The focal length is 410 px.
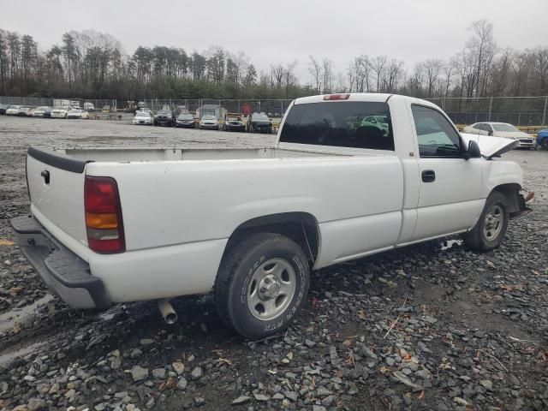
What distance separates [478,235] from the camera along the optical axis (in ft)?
16.9

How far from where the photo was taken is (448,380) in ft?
9.10

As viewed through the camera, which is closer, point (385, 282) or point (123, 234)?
point (123, 234)

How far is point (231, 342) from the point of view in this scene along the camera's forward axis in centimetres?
310

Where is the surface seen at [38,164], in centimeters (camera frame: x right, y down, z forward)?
(-179, -31, 316)

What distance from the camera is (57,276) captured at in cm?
245

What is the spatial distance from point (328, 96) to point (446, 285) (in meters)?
2.42

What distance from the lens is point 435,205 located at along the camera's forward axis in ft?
14.0

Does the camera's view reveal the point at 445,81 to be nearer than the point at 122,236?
No

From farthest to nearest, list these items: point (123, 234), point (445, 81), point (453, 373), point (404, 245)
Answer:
point (445, 81), point (404, 245), point (453, 373), point (123, 234)

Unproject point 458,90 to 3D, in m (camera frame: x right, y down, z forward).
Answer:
(30.06, -18.76, 67.38)

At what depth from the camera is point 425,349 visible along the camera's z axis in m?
3.11

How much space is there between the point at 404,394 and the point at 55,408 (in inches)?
83.0

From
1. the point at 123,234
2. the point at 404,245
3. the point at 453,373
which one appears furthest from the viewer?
the point at 404,245

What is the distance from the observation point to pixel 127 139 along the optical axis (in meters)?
22.7

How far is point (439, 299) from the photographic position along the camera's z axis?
4.00 meters

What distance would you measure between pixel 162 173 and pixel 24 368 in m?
1.63

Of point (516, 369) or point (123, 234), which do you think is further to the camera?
point (516, 369)

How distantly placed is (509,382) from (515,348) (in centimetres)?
49

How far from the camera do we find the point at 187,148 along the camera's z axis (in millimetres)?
4711

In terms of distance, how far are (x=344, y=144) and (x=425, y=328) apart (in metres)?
2.04

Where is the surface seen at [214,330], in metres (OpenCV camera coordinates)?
(-0.47, 0.98, 3.24)

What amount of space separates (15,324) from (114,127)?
38028 mm
